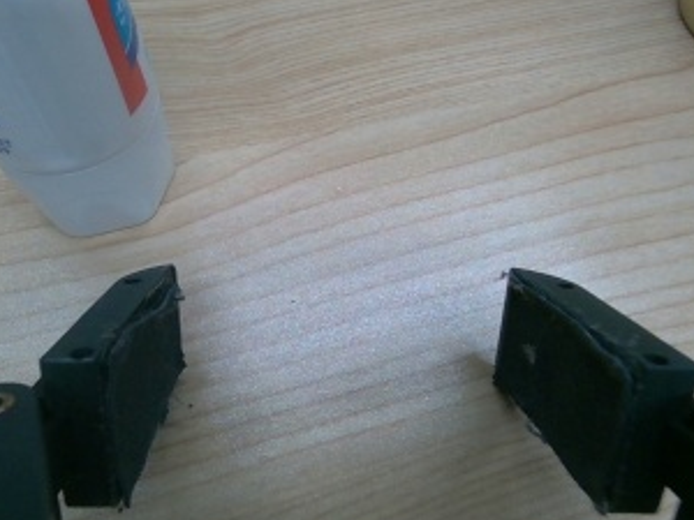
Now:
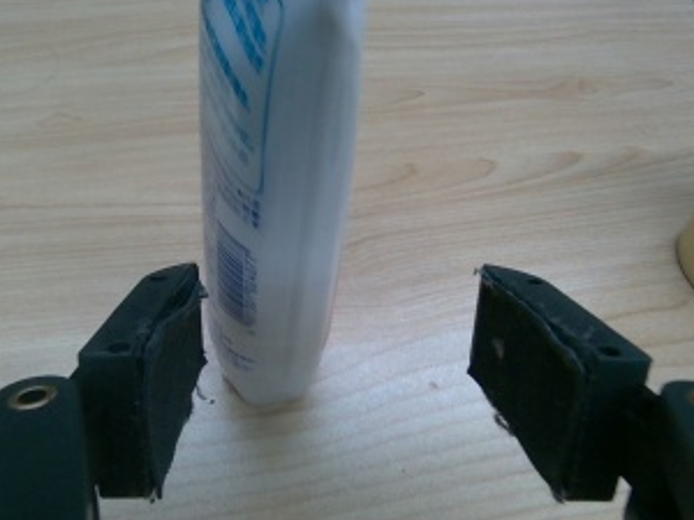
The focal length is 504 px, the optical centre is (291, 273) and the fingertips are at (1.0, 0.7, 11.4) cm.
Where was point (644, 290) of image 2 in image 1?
[636, 53]
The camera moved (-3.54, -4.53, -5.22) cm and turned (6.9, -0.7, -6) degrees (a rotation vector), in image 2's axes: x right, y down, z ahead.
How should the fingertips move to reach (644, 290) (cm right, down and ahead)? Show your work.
Match in image 1: (636, 53)
Lens distortion: small
With the camera's turn undone = (636, 53) rotated by (-6.9, 0.7, 6) degrees = (649, 156)
Parallax in y = 156 - 290 = -134 px
Pixels from centre = 156 - 273 = -117 px
Depth = (focal length * move down - pixels from centre * move ahead) / parallax = (504 * (-4.53) - (-117) * (-5.22)) / (-134) = (-2283.12 - 610.74) / (-134) = -2893.86 / (-134) = 21.6 cm
Right of the camera ~ 15.3 cm
Down from the camera ~ 0.7 cm
Offset = (right, down, depth) - fingertips = (15.3, 0.7, 21.6) - (1.0, 0.7, 11.4) = (14.3, 0.0, 10.2) cm
Between the fingers? no
